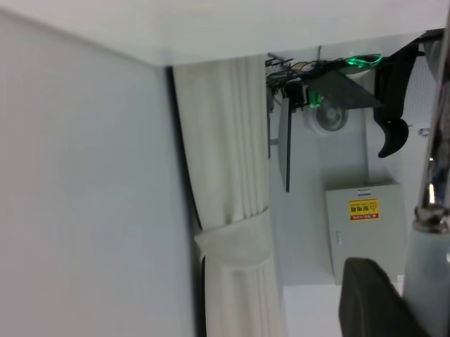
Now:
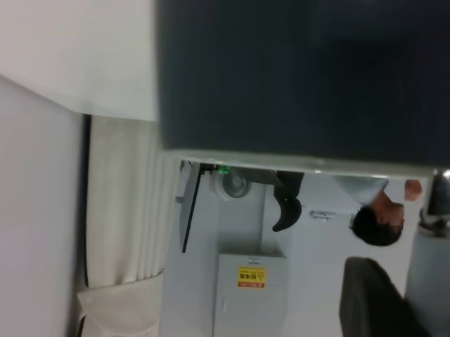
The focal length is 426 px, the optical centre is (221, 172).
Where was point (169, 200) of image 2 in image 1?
[261, 138]
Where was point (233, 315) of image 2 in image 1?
[350, 248]
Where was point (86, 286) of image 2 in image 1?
[201, 229]
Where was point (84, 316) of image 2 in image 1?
[204, 257]
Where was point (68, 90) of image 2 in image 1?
[143, 41]
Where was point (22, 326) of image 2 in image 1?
[151, 268]
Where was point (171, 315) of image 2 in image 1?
[287, 255]
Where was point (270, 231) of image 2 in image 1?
[376, 158]
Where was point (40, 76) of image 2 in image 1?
[114, 30]
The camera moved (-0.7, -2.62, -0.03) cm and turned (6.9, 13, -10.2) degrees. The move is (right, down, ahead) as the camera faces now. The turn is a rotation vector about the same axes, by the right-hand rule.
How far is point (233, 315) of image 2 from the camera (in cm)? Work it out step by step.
Match in image 1: (350, 248)
Lens distortion: small
Without the rotation = (350, 248) rotated by (-6.9, -13, 10.2) degrees = (233, 312)
Disparity in y = 312 - 315 = -3 px, too small to triangulate
Depth by eye: about 300.3 cm
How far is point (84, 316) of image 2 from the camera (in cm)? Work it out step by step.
Match in image 1: (204, 257)
Lens distortion: small
Without the rotation = (204, 257) rotated by (-6.9, -13, 10.2) degrees = (82, 303)
Disparity in y = 303 - 316 = -13 px
Pixels from centre = 303 - 172 = 131 px
Depth = (focal length * move down - pixels from centre * move ahead) / disparity = (426 * (-2.62) - 131 * (-0.03)) / (-13) = (-1116.12 - (-3.93)) / (-13) = -1112.19 / (-13) = 85.6 cm
